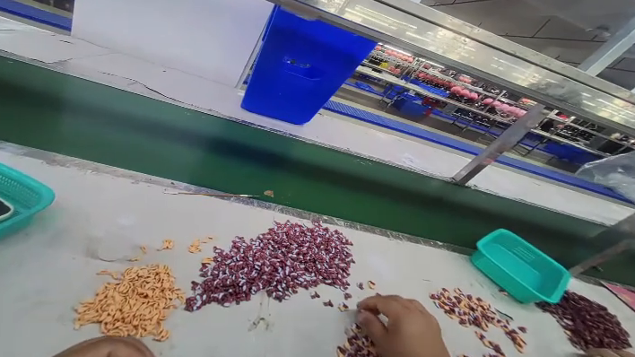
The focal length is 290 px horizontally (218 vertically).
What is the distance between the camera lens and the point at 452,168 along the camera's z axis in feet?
4.21

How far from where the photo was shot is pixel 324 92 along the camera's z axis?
35.55 inches

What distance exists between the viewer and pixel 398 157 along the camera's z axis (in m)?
1.16

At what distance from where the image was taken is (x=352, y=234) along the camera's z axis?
61.5 centimetres

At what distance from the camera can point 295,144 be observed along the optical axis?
0.86 metres

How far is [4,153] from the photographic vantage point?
403 millimetres

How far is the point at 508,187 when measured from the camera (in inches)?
56.26

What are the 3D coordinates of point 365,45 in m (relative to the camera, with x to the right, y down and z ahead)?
(0.150, -0.535, 0.800)

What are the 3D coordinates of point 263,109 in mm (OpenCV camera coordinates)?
(-186, -312, 935)

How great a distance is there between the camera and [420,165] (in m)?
1.18

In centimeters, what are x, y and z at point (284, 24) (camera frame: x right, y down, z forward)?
(-9.2, -58.5, 71.6)

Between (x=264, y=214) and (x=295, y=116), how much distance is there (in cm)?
55.8

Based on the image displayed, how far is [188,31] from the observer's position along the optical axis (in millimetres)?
861

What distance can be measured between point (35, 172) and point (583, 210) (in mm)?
2166
